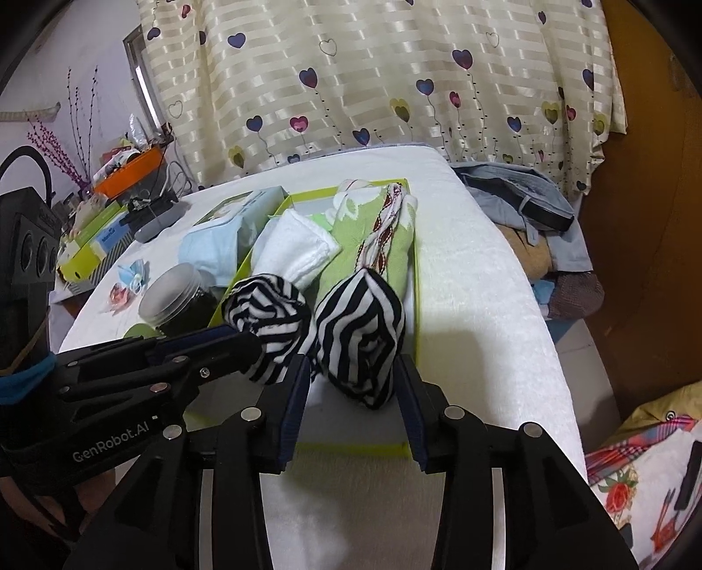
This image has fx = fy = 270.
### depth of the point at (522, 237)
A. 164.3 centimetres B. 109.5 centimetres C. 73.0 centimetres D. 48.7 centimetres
D

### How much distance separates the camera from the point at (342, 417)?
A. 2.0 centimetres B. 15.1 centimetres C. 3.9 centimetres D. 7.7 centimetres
B

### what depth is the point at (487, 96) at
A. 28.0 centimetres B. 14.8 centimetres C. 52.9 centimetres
C

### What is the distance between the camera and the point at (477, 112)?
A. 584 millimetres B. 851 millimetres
A

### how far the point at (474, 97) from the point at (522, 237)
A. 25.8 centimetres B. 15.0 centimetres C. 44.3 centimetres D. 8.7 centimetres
C

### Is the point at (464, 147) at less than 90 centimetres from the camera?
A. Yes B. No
A

